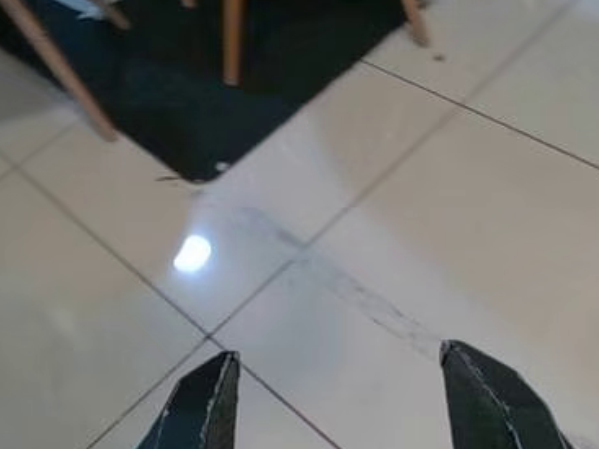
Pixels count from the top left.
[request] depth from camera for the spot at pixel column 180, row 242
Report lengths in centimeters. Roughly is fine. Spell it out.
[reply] Ninety-nine centimetres
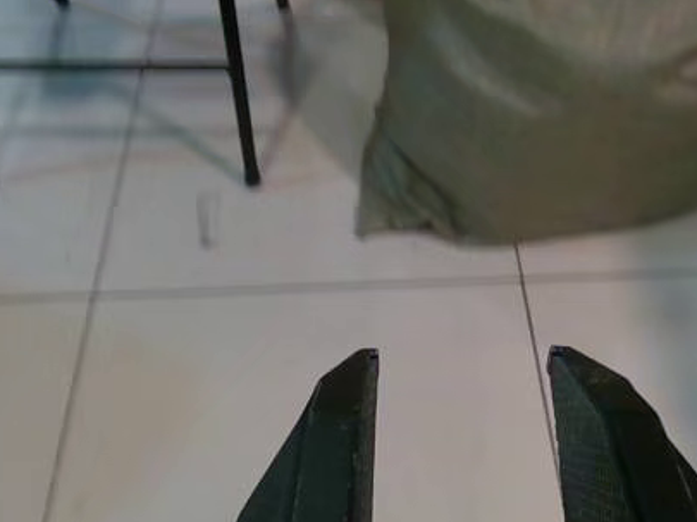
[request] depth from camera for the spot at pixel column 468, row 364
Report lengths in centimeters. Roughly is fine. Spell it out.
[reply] Eighty-two centimetres
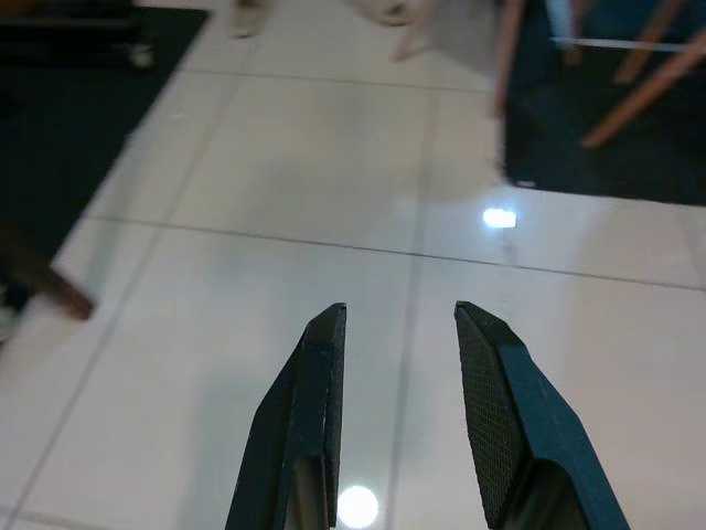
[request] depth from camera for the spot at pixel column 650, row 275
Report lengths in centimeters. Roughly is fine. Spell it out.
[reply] Eighty-two centimetres
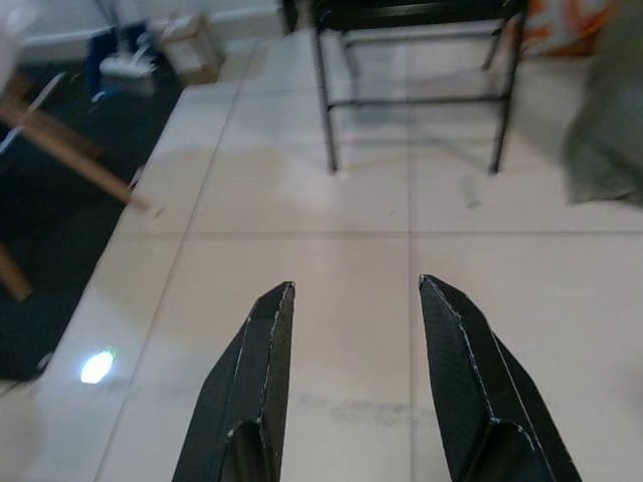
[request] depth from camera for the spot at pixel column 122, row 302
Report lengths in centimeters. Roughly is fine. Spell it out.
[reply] Ninety-one centimetres
